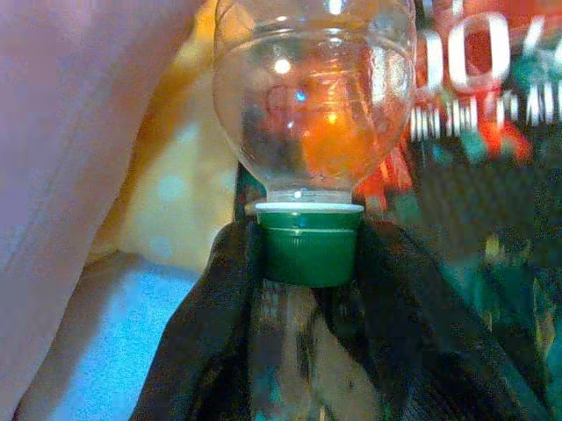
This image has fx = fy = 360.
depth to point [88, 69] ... 0.087 m
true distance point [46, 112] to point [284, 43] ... 0.060 m
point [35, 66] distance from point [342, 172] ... 0.077 m
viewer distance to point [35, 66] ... 0.080 m
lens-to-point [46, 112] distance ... 0.085 m
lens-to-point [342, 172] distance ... 0.096 m
